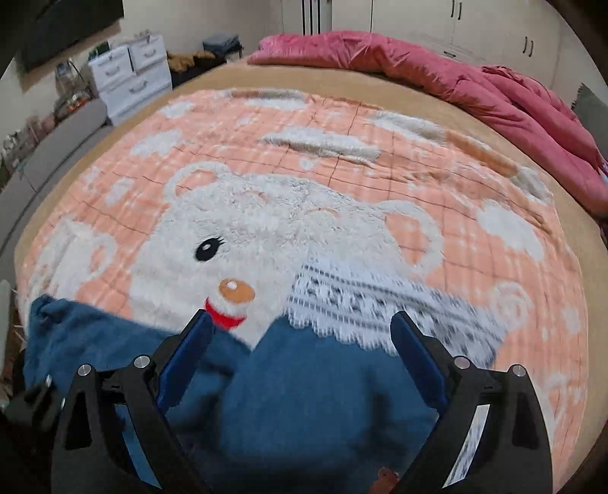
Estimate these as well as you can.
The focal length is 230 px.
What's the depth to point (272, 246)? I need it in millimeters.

roughly 233 mm

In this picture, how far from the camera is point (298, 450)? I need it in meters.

roughly 0.113 m

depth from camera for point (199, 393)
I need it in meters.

roughly 0.132 m

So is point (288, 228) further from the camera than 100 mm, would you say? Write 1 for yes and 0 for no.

1

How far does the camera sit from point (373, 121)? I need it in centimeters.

roughly 37.0 cm

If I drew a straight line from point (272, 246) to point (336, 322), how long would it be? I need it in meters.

roughly 0.098 m

